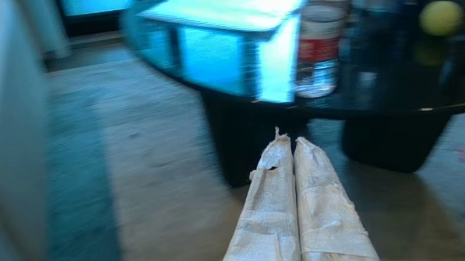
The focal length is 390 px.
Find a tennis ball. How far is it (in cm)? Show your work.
Position in the image: (440, 14)
Endpoints: (419, 18), (462, 18)
Apparent size = 462 - 419 = 43 px
Physical size ≈ 8.5 cm
Distance from the camera = focal length × physical size / apparent size = 390 × 8.5 / 43 = 77.1 cm
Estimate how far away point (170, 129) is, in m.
1.301
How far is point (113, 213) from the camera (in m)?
1.024
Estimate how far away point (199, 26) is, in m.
0.807
